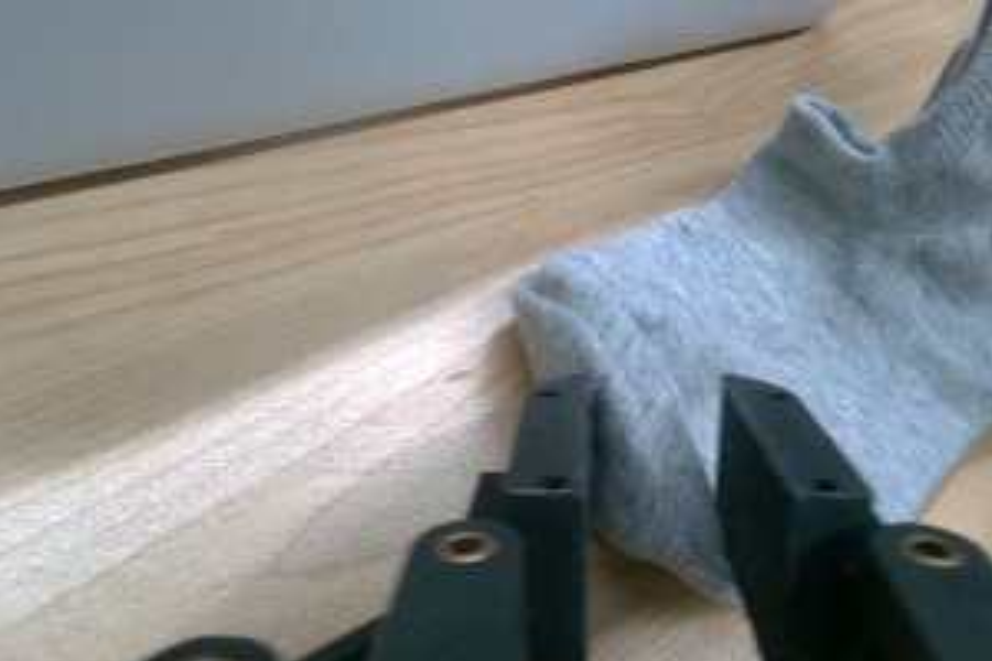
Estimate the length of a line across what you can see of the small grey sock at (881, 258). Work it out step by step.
Physical size ≈ 7.7 cm
Edges: (790, 118), (989, 422)
Size in pixels = sqrt((989 - 790)^2 + (422 - 118)^2) = 363 px
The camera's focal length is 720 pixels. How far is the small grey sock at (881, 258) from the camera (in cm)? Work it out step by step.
Distance from the camera = focal length * physical size / size in pixels = 720 * 7.7 / 363 = 15.3 cm
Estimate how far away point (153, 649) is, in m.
0.087
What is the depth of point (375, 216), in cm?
13.4
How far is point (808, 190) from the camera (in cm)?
15.9
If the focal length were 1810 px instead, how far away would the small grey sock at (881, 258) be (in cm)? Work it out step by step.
Distance from the camera = focal length * physical size / size in pixels = 1810 * 7.7 / 363 = 38.4 cm
